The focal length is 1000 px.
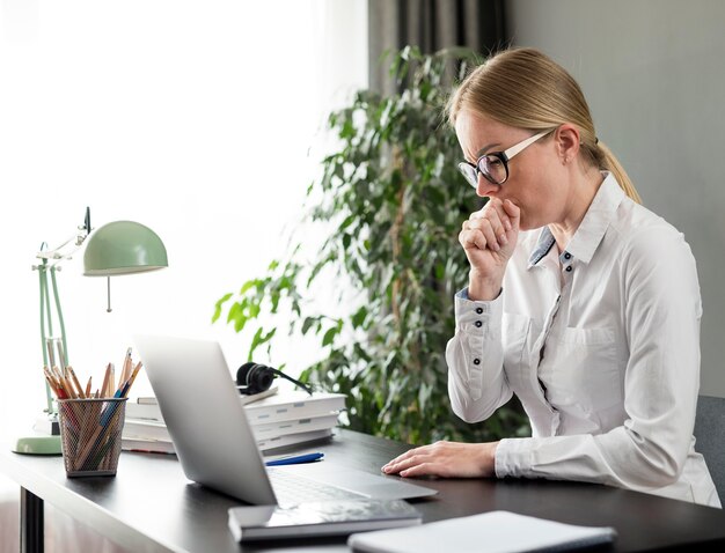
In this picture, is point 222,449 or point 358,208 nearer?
point 222,449

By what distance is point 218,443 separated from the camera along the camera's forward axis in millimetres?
1231

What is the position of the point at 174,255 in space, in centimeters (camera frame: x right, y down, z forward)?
(-54, -6, 287)

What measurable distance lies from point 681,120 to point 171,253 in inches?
56.6

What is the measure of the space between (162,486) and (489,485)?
0.45 meters

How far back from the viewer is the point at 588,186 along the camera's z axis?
5.55ft

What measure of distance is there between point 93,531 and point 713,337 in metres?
1.69

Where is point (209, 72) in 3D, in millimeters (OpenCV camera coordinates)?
(-453, -604, 2953)

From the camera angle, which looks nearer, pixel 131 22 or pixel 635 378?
pixel 635 378

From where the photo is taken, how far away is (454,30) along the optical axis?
3318 mm

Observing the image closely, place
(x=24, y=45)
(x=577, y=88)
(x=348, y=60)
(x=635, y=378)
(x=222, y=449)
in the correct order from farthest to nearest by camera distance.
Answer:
(x=348, y=60) > (x=24, y=45) > (x=577, y=88) > (x=635, y=378) > (x=222, y=449)

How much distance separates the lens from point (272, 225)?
3.02 m

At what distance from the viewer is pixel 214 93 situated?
2.96 m

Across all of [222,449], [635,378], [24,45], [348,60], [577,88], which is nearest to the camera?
[222,449]

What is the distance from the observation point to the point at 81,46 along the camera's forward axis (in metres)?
2.74

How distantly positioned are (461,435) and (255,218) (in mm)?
884

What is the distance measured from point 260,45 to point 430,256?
0.86 meters

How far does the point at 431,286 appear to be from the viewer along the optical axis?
3.29m

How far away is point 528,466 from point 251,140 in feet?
6.11

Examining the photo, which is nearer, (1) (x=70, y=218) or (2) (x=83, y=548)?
(2) (x=83, y=548)

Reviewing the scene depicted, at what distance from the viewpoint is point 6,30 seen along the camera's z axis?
2.62m

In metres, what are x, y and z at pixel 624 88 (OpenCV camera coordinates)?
(0.72, -0.52, 2.76)

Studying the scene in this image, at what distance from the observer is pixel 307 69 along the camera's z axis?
3113mm
